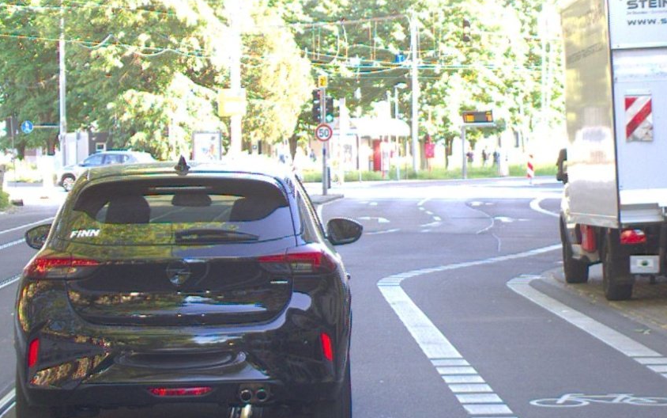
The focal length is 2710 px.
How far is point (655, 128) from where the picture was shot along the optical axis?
25.1m

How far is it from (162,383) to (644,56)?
520 inches

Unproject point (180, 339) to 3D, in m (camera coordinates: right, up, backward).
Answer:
(-0.72, -0.61, -12.74)

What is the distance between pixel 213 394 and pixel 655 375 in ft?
19.4

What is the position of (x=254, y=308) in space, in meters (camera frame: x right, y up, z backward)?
(-0.38, -0.47, -12.88)

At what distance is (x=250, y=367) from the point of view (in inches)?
495

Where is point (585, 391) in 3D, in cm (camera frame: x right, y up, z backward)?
(156, -112, -1679)

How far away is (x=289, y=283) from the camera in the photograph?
12772mm

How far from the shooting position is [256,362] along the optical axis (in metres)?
12.5

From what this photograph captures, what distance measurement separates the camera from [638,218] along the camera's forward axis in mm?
25403

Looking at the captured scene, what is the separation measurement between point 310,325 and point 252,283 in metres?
0.36

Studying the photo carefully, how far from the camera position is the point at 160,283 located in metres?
12.9

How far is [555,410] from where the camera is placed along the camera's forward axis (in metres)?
15.6

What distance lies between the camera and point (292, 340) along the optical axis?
42.3ft

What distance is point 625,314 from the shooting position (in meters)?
24.8

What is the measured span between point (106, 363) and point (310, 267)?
107 cm

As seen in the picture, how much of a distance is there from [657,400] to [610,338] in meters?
5.19
